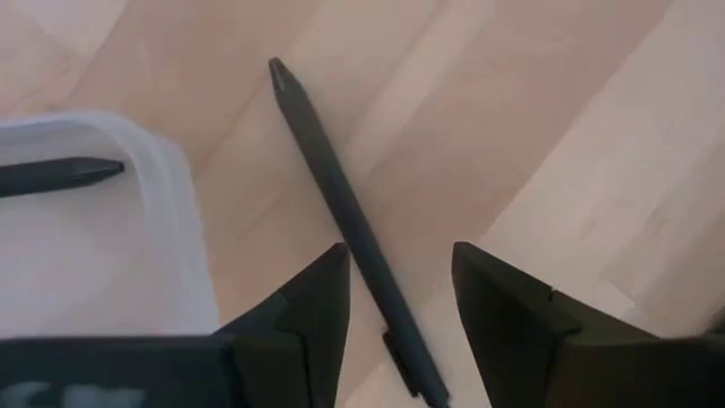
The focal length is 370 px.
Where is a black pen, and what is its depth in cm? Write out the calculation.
Position in the image: (340, 215)
Endpoints: (344, 240), (371, 228)
Span in the image = √((371 - 344)² + (240 - 228)²) = 30 px
Physical span ≈ 1.0 cm
Distance from the camera = focal length × physical span / span in the image = 370 × 1.0 / 30 = 12.3 cm
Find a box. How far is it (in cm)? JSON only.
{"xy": [102, 215], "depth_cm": 11.6}
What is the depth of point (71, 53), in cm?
11.0
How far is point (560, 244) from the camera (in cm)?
13.5
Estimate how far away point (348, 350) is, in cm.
13.4
